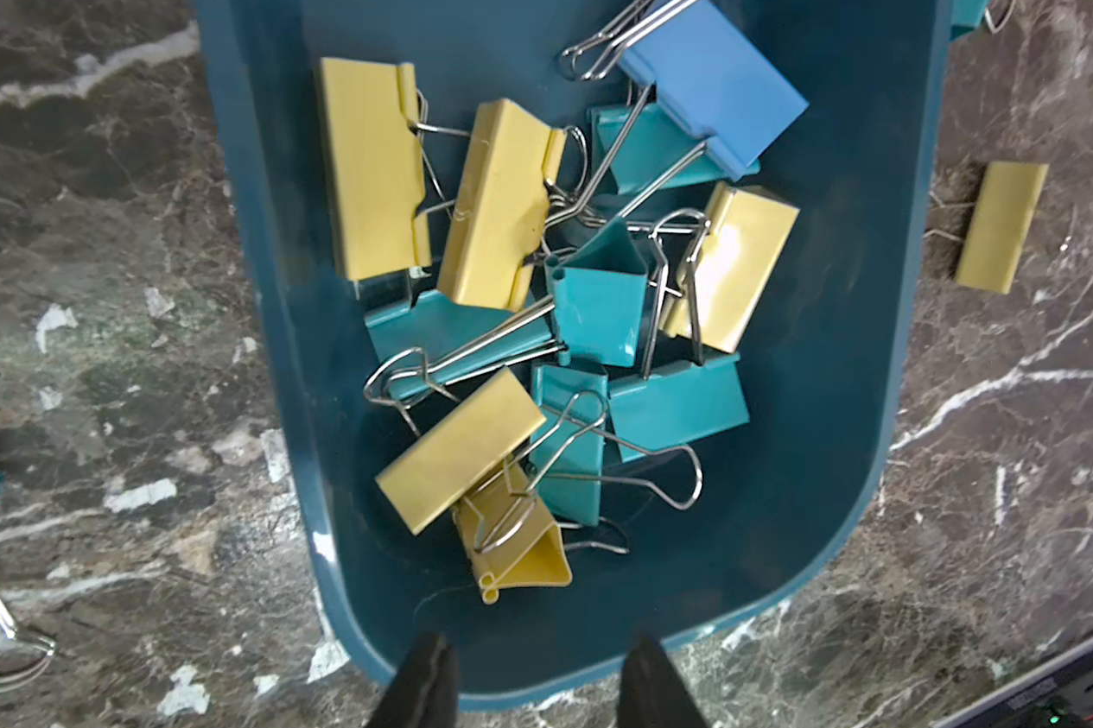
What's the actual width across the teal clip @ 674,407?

27 mm

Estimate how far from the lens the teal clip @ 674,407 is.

201 mm

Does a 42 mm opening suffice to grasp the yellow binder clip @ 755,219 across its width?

yep

